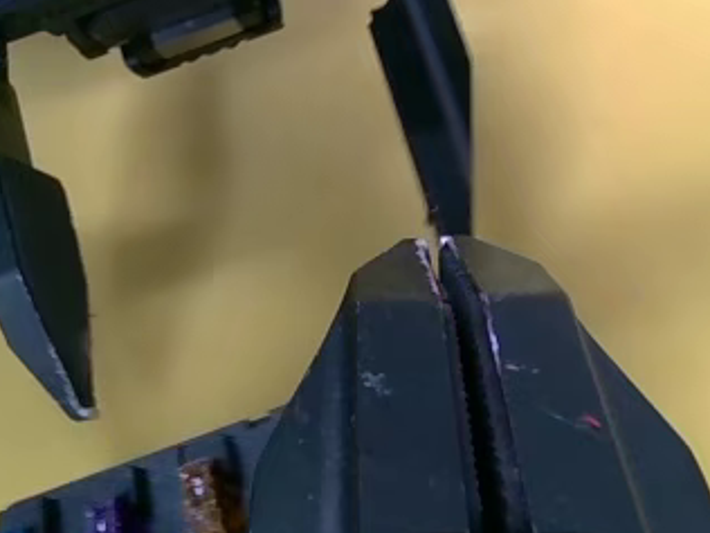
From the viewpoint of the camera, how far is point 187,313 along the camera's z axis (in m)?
0.20

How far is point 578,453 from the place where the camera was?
0.06 meters

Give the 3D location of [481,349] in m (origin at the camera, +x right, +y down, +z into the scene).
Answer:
(0.010, 0.007, 0.072)

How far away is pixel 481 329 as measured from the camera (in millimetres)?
74

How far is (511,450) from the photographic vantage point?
0.07 m

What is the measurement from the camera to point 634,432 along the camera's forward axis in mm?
68

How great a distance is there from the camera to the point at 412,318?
73 millimetres

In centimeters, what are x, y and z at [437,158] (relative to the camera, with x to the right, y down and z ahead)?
(1.5, -2.0, 16.4)

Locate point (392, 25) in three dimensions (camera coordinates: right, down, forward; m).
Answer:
(0.007, -0.046, 0.164)

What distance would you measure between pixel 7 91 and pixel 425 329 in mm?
141

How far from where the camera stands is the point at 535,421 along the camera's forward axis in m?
0.07

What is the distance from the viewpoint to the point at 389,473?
6.2 centimetres

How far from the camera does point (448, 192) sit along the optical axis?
0.539 ft
